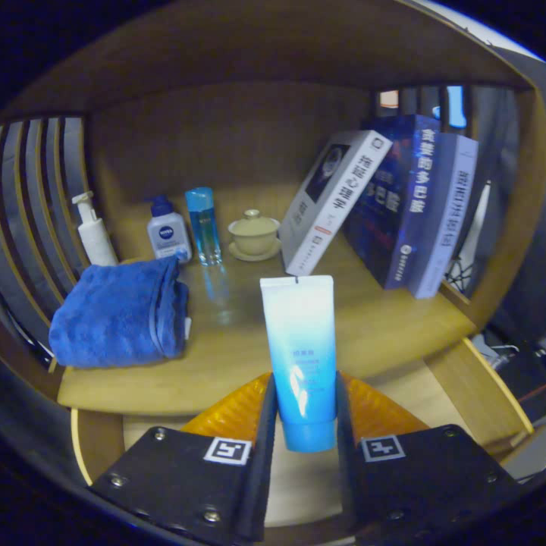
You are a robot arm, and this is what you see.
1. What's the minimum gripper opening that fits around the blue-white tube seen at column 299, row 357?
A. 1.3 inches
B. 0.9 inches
A. 1.3 inches
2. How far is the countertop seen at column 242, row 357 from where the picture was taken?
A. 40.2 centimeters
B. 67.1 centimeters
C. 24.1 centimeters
C. 24.1 centimeters
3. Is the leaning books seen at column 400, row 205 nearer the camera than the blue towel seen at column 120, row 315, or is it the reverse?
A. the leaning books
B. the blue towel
B. the blue towel
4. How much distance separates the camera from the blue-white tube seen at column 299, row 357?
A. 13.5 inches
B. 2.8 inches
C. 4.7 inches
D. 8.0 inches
C. 4.7 inches
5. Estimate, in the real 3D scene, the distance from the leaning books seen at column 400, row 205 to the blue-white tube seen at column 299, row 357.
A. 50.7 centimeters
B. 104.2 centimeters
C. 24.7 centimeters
C. 24.7 centimeters
